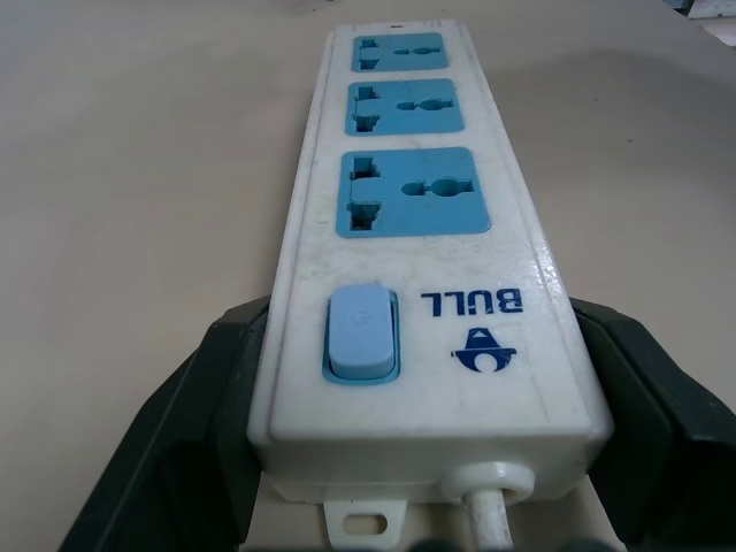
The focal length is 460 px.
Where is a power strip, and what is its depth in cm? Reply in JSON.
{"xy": [428, 376], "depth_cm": 7.2}
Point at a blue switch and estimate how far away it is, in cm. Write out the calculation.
Location: (361, 344)
Edge pixels: (328, 336), (393, 329)
Apparent size = √((393 − 328)² + (336 − 329)²) = 65 px
Physical size ≈ 1.1 cm
Depth = focal length × physical size ÷ apparent size = 460 × 1.1 ÷ 65 = 7.8 cm
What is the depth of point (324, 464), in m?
0.070
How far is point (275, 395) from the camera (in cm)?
7.1
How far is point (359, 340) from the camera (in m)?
0.072
